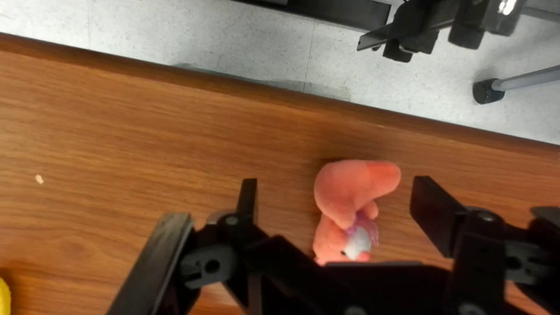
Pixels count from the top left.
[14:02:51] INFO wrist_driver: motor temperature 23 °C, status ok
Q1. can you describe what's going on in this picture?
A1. a black gripper is reaching over a brown wood-grain surface with a small salmon-pink soft thing between its jaws. past the edge there's a pale speckled floor with some black equipment and a metal leg with a dark foot. a bit of something yellow pokes in at the lower left.

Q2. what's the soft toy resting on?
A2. a brown wooden table

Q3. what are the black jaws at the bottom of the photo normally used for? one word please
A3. gripping

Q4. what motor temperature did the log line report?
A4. 23 °C

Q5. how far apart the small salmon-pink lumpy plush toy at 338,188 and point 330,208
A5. 0.5 inches

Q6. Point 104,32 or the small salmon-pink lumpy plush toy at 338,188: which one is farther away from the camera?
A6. Point 104,32

